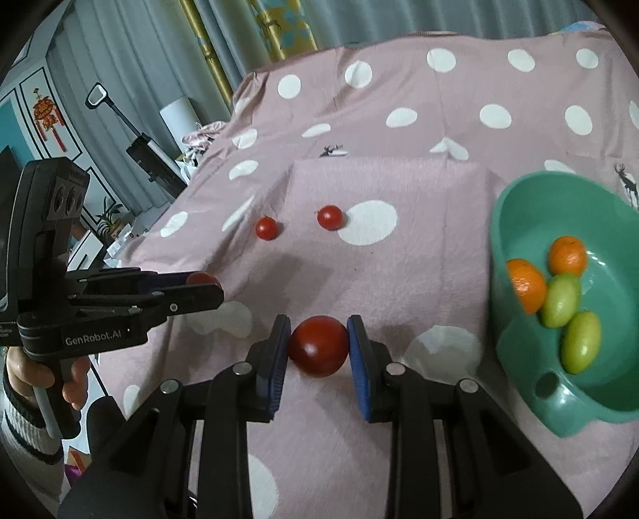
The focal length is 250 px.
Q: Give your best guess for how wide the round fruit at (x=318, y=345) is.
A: Best guess: 2.6 centimeters.
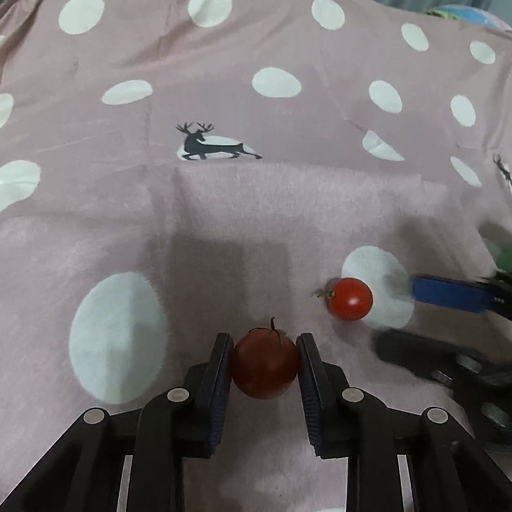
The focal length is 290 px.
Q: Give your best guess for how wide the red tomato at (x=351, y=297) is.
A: Best guess: 2.8 centimeters.
